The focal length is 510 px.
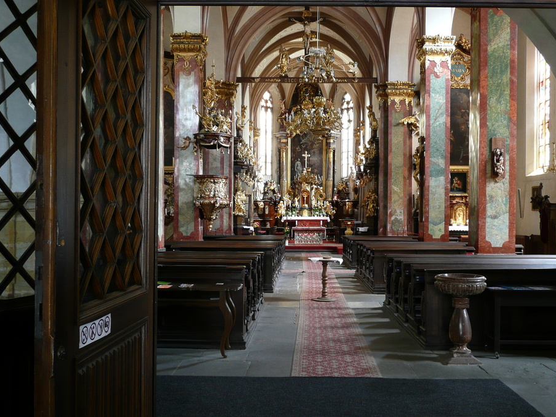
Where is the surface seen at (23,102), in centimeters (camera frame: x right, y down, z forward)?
(-161, -67, 333)

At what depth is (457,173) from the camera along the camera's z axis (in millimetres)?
17620

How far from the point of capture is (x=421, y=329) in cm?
584

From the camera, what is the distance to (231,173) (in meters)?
16.1

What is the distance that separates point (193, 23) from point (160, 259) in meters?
6.63

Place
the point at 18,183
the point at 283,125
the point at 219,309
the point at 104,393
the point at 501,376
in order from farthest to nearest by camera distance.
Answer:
the point at 283,125 > the point at 219,309 > the point at 501,376 > the point at 18,183 > the point at 104,393

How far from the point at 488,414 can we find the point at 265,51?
21.9 m

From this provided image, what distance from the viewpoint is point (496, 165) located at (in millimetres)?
7840

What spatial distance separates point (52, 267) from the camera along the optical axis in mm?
1963

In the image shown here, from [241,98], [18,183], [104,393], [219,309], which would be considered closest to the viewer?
[104,393]

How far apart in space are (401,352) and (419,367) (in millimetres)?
548

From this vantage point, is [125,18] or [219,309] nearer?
[125,18]

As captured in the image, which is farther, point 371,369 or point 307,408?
point 371,369

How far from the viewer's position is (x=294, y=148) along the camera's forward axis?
32610 millimetres

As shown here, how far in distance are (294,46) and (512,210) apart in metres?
18.1

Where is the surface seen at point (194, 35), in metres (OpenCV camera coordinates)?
(-1.82, -3.80, 11.38)

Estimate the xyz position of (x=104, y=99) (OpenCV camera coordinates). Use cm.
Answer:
(-80, -50, 242)

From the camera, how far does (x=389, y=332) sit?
252 inches

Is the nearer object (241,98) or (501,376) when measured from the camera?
(501,376)

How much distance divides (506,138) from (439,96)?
3789 mm

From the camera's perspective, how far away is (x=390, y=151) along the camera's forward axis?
614 inches

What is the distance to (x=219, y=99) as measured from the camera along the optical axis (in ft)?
55.0

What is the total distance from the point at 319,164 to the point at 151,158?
2980 cm
